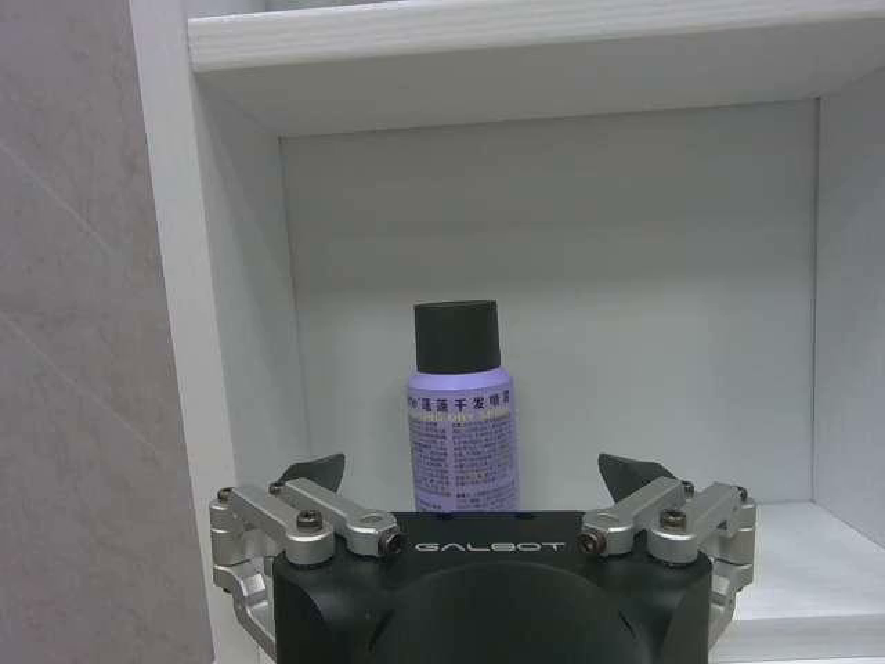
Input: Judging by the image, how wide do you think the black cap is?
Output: 32 mm.
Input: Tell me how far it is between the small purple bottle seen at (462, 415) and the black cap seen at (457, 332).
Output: 32 mm.
